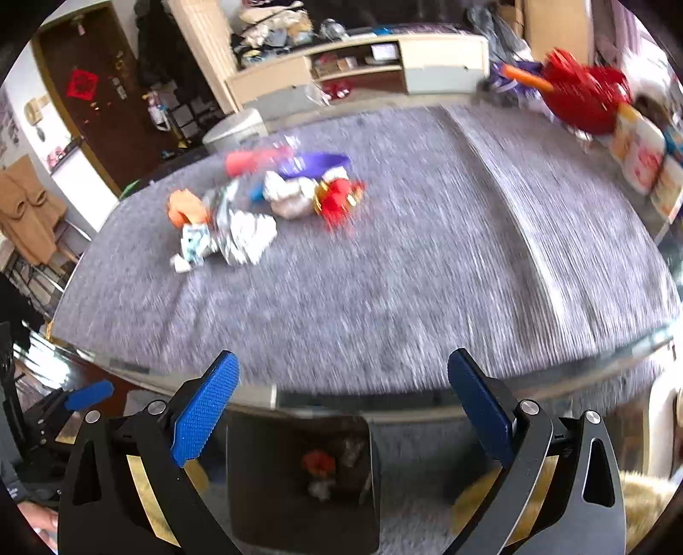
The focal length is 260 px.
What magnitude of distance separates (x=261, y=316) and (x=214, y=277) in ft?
0.25

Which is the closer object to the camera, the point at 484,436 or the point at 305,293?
the point at 484,436

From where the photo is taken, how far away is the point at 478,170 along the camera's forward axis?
22.3 centimetres

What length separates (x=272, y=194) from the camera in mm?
199

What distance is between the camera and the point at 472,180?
0.22 meters

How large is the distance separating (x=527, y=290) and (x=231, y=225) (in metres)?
0.24

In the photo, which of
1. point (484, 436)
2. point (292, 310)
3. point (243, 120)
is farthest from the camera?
point (243, 120)

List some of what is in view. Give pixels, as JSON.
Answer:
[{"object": "red bag", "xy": [588, 98]}]

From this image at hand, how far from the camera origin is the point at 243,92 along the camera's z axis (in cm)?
116.3

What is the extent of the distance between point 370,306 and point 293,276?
0.221 ft

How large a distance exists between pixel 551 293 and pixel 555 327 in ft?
0.08

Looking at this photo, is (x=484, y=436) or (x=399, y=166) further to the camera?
(x=399, y=166)

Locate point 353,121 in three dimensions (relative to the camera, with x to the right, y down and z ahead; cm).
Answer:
(1.8, -24.5, 35.0)

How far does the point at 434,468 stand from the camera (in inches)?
14.81

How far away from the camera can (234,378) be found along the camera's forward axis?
0.10 metres

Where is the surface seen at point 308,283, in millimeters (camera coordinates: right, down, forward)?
(-24, 2, 195)

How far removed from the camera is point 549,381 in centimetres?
11.4

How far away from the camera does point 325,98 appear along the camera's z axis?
1.27 meters
